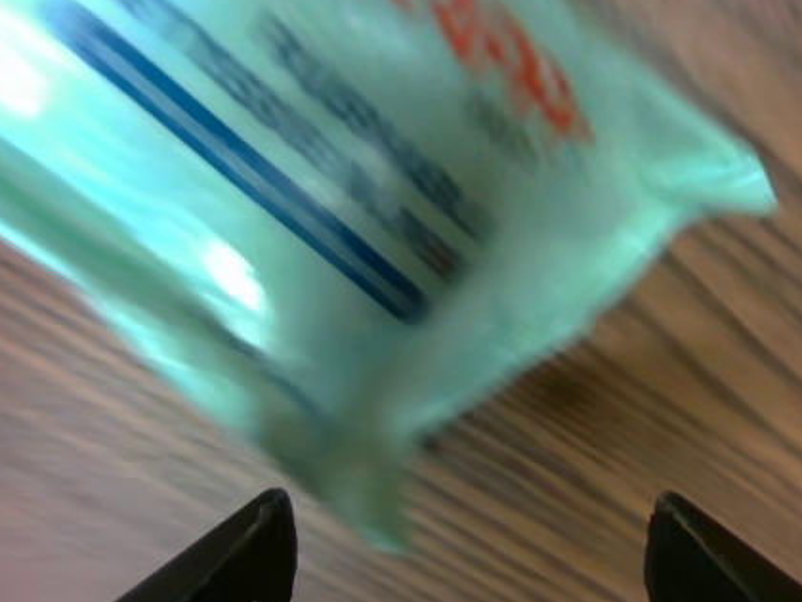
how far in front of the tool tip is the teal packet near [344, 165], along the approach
Roughly 22 millimetres
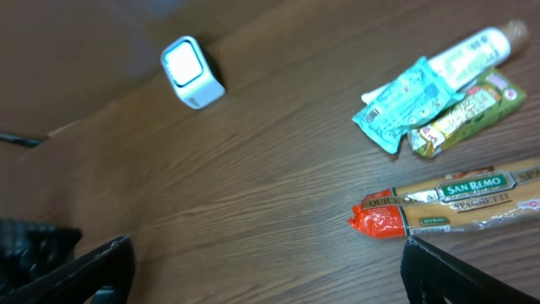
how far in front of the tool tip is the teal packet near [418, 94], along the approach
Roughly 302 millimetres
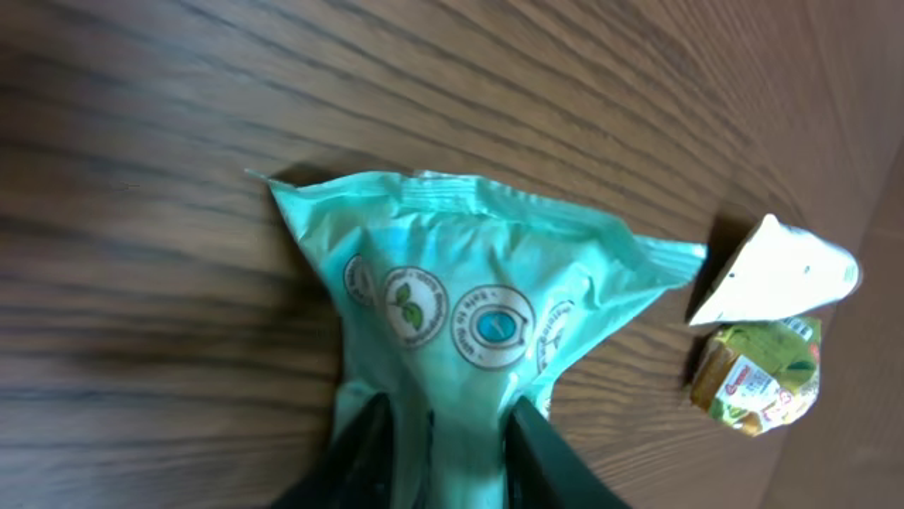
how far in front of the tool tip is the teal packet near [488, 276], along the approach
Roughly 14 millimetres
